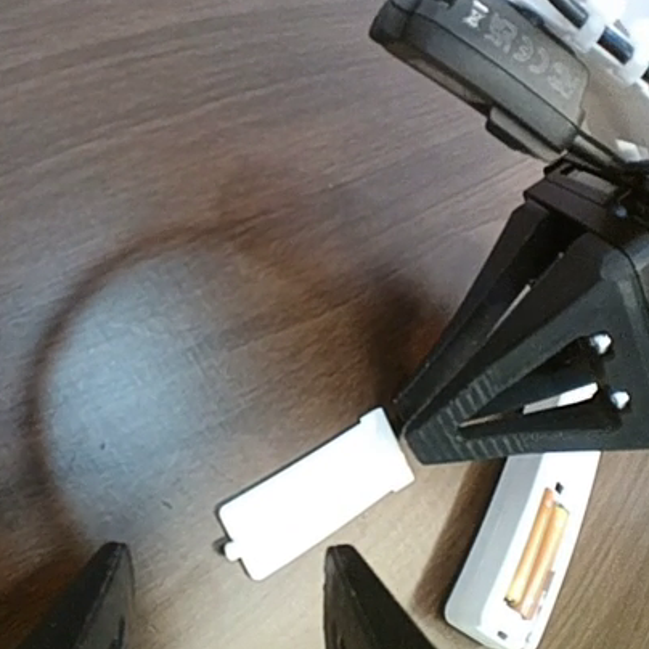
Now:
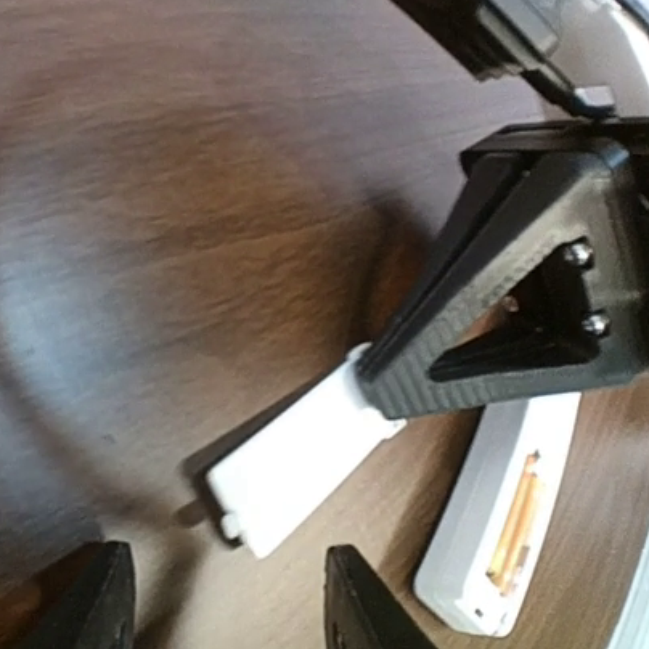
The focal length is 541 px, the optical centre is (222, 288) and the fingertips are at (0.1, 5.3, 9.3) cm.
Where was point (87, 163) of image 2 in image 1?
[134, 291]
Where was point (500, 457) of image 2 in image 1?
[519, 493]
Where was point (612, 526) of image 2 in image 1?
out of view
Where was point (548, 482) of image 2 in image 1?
[573, 512]
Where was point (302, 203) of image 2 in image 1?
[322, 291]
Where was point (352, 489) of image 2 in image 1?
[378, 528]
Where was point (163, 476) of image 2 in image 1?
[208, 527]
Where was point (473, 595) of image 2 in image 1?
[493, 620]
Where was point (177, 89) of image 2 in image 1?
[203, 210]
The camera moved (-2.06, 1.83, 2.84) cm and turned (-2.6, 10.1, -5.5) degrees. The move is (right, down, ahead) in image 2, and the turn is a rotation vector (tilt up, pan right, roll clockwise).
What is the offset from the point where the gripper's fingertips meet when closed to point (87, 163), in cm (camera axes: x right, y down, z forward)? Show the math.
Match in image 1: (134, 291)
Lens distortion: small
Corrected for the turn = (134, 291) rotated by (2.6, -10.1, 5.5) degrees = (33, 252)
Parallax in y = 252 - 163 = 89 px
Pixels from centre = 252 - 288 = -36 px
Depth = (focal length × move down - pixels from centre × move ahead) / parallax = (541 × 1.83 - (-36) × 2.84) / 89 = (990.03 - (-102.24)) / 89 = 1092.27 / 89 = 12.3 cm
Right of the camera ≈ -3.2 cm
Down from the camera ≈ -2.9 cm
From the fingertips = (right, down, depth) - fingertips = (-3.2, -2.9, 12.3) - (0.1, 5.3, 9.3) = (-3.3, -8.2, 3.0) cm
Would closing now pinch that exact spot? no
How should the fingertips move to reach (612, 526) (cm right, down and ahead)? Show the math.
Match in image 1: out of view, so can't triangulate
Estimated depth ≈ 22.9 cm
Right of the camera ≈ 21.9 cm
Down from the camera ≈ 13.3 cm
From the fingertips = (right, down, depth) - fingertips = (21.9, 13.3, 22.9) - (0.1, 5.3, 9.3) = (21.8, 8.0, 13.6) cm
Would closing now pinch that exact spot? no
